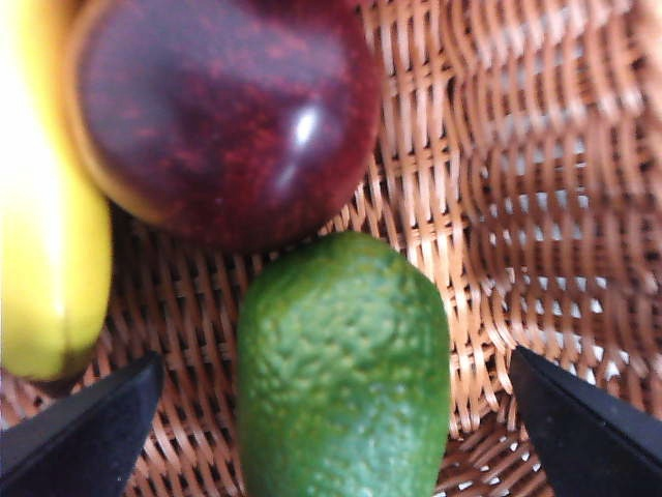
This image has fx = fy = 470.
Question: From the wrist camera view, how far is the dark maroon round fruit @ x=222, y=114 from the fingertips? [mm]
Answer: About 69 mm.

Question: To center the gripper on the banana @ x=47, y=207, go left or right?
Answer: Left.

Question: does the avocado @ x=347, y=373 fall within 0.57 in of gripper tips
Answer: No.

